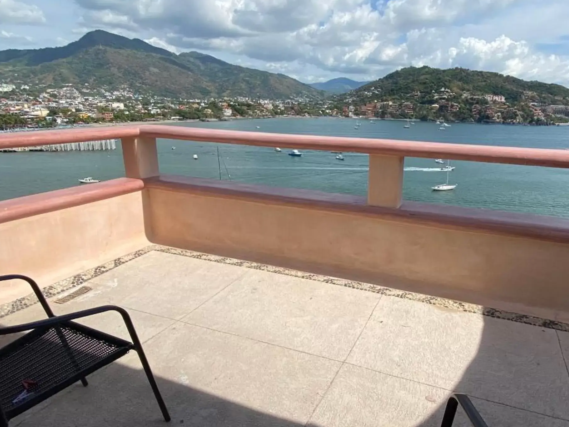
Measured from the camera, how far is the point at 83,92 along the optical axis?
19.0 m

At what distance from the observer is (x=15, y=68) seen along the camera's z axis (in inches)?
970

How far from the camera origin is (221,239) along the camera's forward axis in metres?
3.89

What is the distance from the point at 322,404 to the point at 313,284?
1.29 metres

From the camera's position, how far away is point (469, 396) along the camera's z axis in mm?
2009

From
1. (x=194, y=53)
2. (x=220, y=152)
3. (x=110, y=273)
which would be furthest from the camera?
(x=194, y=53)

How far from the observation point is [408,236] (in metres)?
2.97

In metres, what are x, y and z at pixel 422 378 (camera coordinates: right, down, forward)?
(0.78, 0.93, 2.14)

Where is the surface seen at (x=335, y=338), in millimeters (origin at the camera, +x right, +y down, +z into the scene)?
(346, 807, 2560)

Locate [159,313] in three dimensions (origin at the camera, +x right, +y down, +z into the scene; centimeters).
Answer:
(-84, 71, 301)

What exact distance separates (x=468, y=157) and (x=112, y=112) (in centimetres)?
665

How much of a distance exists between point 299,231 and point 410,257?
3.21ft

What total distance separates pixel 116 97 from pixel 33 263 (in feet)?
55.3

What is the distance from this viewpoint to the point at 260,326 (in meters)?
2.76

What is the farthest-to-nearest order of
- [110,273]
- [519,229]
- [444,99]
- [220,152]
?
[444,99]
[220,152]
[110,273]
[519,229]

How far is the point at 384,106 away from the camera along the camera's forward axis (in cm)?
1511

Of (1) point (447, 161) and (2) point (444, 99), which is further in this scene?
(2) point (444, 99)

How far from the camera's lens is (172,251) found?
410 centimetres

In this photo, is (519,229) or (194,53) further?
(194,53)

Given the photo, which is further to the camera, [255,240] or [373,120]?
[373,120]

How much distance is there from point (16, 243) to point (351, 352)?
259 cm

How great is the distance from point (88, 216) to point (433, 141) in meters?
2.93

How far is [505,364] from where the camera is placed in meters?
2.18
